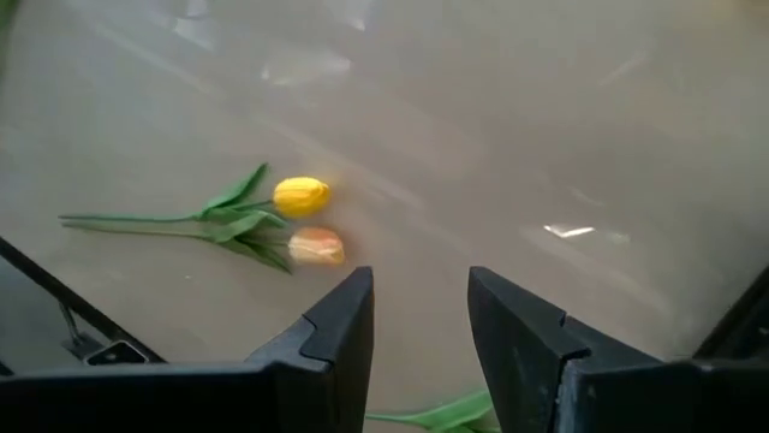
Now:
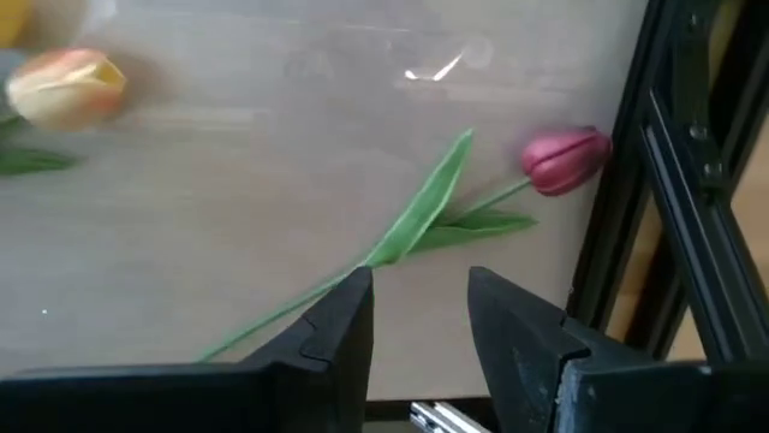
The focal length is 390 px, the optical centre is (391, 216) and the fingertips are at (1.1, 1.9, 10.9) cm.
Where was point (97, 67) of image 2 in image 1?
[335, 250]
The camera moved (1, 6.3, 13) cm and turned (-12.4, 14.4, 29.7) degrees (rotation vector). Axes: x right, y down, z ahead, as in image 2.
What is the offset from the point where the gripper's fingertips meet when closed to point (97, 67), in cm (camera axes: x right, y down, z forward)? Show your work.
Match in image 1: (335, 250)
Lens distortion: small
Without the rotation = (335, 250) rotated by (12.4, -14.4, -29.7) degrees = (238, 219)
Disparity in y = 219 - 67 = 152 px
Pixels from centre = 219 - 216 = 3 px
Depth = (focal length * move down - pixels from centre * move ahead) / disparity = (390 * 6.3 - 3 * 13) / 152 = (2457 - 39) / 152 = 2418 / 152 = 15.9 cm
Right of the camera ~ -12.2 cm
Down from the camera ~ -6.1 cm
From the fingertips = (right, down, depth) - fingertips = (-12.2, -6.1, 15.9) - (1.1, 1.9, 10.9) = (-13.3, -8.0, 5.0) cm
Would closing now pinch that exact spot? no
